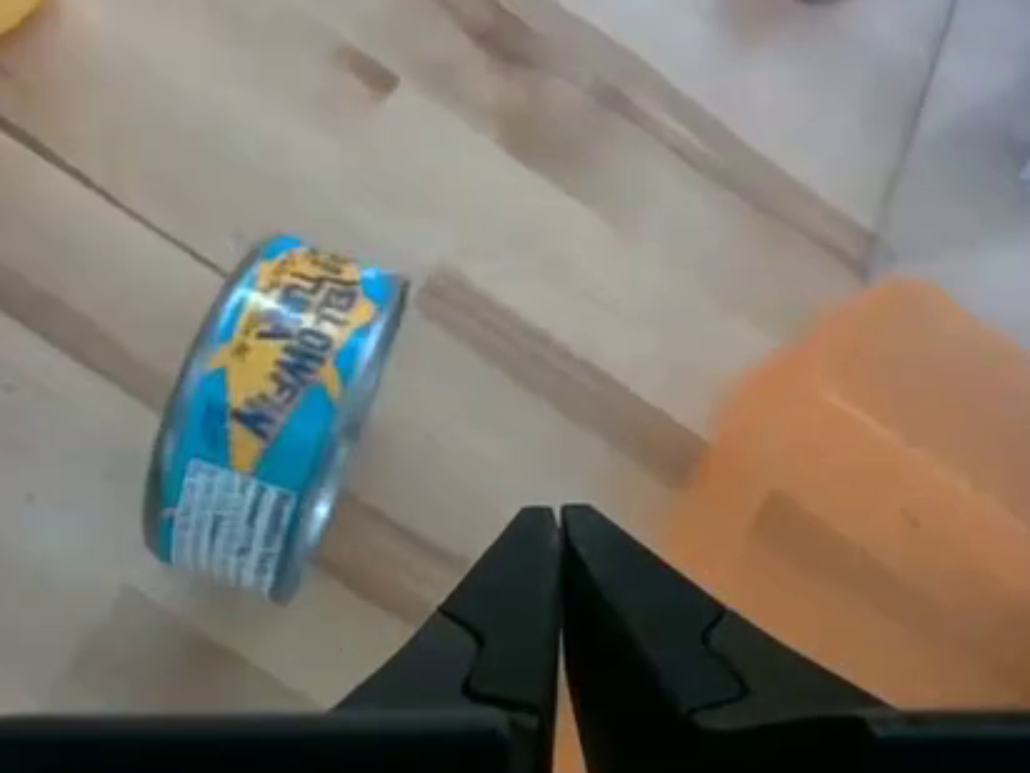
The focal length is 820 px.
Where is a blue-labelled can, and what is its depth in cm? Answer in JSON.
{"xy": [276, 419], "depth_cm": 15.9}
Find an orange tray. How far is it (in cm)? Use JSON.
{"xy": [901, 519], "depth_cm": 27.6}
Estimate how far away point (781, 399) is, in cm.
27.4
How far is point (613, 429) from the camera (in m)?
0.26
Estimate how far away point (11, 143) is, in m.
0.24
